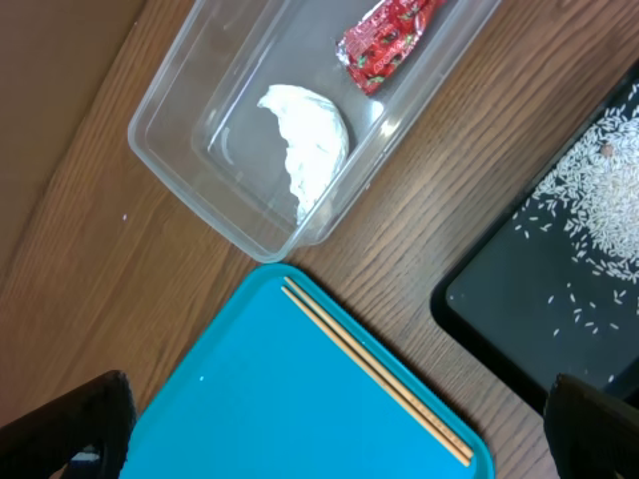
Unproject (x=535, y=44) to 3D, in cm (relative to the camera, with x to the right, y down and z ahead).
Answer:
(18.4, -16.6, 35.7)

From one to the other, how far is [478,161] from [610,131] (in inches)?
4.10

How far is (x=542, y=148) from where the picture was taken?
0.36 metres

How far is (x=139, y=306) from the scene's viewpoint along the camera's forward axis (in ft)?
1.70

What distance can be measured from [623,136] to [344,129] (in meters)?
0.23

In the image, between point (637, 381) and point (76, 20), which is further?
point (76, 20)

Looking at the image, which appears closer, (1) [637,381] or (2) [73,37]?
(1) [637,381]

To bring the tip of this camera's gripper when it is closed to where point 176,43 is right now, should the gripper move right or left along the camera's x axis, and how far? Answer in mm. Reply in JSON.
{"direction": "left", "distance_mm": 121}

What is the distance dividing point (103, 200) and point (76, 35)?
18.2 centimetres

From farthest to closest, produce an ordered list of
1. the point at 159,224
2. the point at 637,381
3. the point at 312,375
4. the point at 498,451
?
the point at 159,224, the point at 312,375, the point at 498,451, the point at 637,381

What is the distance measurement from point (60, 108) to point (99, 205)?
11.7cm

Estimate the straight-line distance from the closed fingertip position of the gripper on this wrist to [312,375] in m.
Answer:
0.36

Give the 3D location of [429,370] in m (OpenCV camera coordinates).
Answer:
(0.104, 0.123, 0.401)

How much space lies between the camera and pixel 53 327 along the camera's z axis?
1.865 feet

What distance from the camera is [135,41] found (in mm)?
502

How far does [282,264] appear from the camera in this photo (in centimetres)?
43.2

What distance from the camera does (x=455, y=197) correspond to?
38.6 centimetres

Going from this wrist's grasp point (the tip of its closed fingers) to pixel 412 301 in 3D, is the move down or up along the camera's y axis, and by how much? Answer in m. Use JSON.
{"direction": "down", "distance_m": 0.024}

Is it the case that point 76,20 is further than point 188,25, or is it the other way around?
point 76,20

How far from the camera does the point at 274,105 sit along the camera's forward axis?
40.0 centimetres

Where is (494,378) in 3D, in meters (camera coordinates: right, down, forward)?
(0.157, 0.125, 0.380)

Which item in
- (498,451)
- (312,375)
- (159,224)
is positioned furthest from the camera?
(159,224)

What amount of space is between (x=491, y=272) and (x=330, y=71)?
0.793ft

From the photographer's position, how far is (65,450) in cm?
7.5

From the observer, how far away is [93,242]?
53.8cm

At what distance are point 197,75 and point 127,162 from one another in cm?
17.0

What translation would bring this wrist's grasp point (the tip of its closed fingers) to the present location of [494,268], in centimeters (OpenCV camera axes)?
(15.1, -0.9, 28.1)
